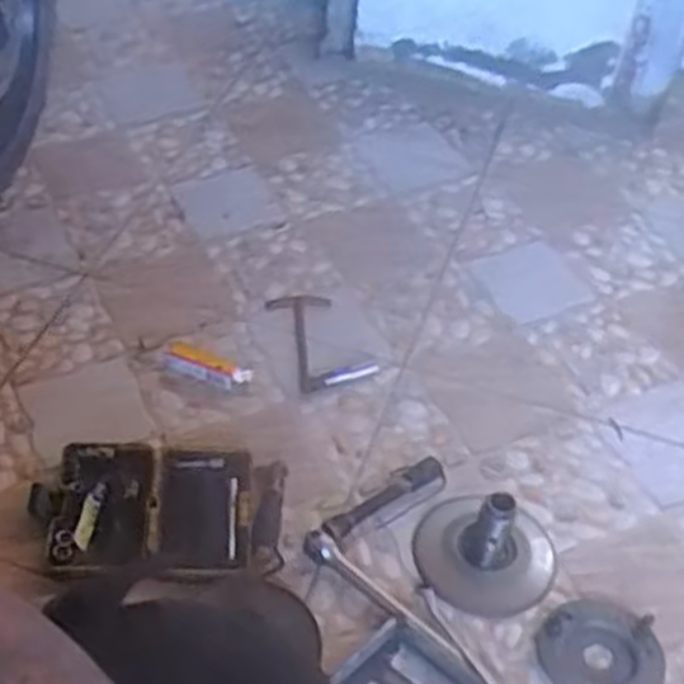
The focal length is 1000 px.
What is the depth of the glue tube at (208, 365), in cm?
110.7
